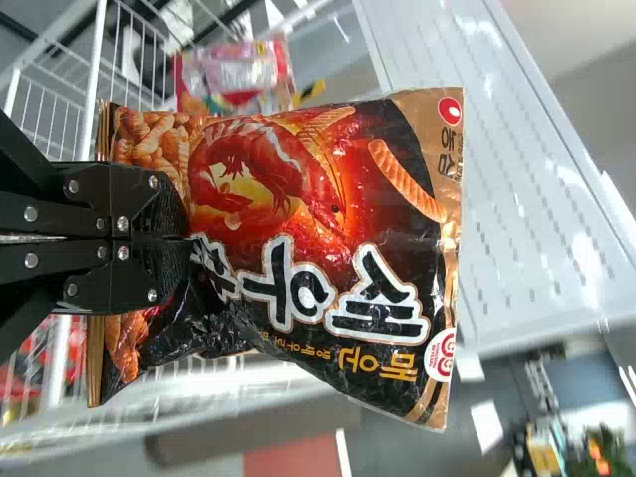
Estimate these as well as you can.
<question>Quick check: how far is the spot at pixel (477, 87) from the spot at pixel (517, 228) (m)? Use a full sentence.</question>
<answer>The distance separating the spot at pixel (477, 87) and the spot at pixel (517, 228) is roughly 0.206 m.</answer>
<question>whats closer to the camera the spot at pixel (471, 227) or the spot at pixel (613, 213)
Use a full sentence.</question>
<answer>In the depth comparison of the spot at pixel (471, 227) and the spot at pixel (613, 213), the closer one is the spot at pixel (613, 213).</answer>
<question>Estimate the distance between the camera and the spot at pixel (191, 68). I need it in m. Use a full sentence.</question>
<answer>Measured from the camera, the spot at pixel (191, 68) is 0.711 m away.</answer>
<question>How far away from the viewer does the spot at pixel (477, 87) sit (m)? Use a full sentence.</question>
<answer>The distance between the lens and the spot at pixel (477, 87) is 0.517 m.</answer>
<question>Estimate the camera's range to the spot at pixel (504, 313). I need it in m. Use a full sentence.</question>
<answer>The photo places the spot at pixel (504, 313) at a depth of 0.420 m.</answer>
